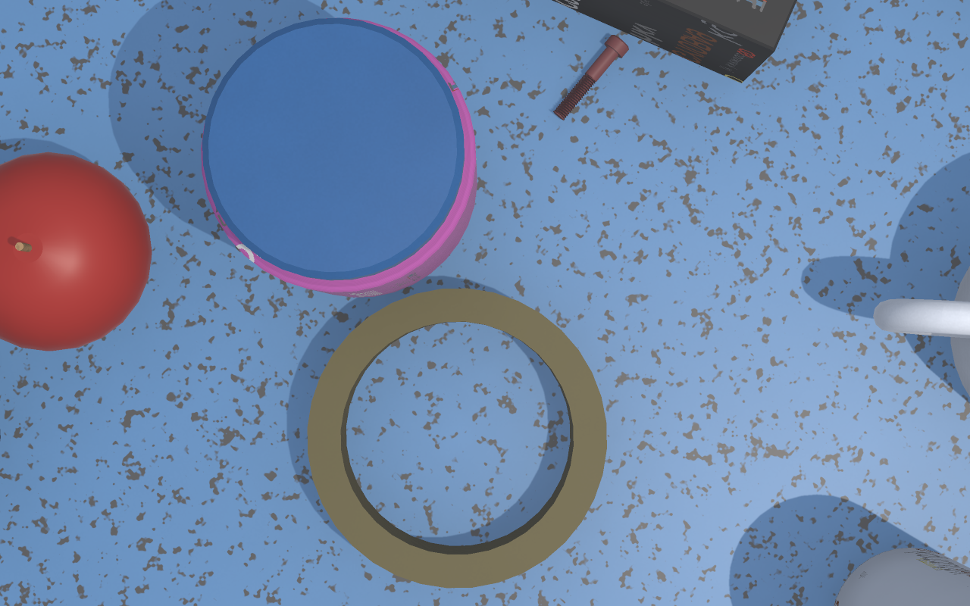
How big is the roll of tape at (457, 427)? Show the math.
Real size ≈ 9.7 cm
Edges: (457, 288), (457, 587)
Size in pixels = 587 − 288 = 299 px
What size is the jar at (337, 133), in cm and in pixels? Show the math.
Real size ≈ 7.9 cm
Edges: (332, 18), (344, 295)
Size in pixels = √((344 − 332)² + (295 − 18)²) = 277 px
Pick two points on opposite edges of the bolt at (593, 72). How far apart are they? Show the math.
Real size ≈ 3.3 cm
Edges: (558, 116), (621, 40)
Size in pixels = √((621 − 558)² + (116 − 40)²) = 99 px
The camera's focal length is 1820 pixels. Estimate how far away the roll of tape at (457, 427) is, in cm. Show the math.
Distance from the camera = focal length × real size / size in pixels = 1820 × 9.7 / 299 = 59.0 cm
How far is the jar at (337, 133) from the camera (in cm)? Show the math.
Distance from the camera = focal length × real size / size in pixels = 1820 × 7.9 / 277 = 51.9 cm
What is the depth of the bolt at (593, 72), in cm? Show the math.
Distance from the camera = focal length × real size / size in pixels = 1820 × 3.3 / 99 = 60.7 cm
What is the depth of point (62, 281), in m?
0.560
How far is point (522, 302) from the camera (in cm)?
61.6
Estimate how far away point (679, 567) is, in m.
0.615
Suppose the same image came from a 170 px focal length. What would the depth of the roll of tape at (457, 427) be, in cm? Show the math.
Distance from the camera = focal length × real size / size in pixels = 170 × 9.7 / 299 = 5.5 cm
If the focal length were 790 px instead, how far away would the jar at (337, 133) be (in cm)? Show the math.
Distance from the camera = focal length × real size / size in pixels = 790 × 7.9 / 277 = 22.5 cm
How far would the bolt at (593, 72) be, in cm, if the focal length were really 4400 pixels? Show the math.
Distance from the camera = focal length × real size / size in pixels = 4400 × 3.3 / 99 = 146.7 cm
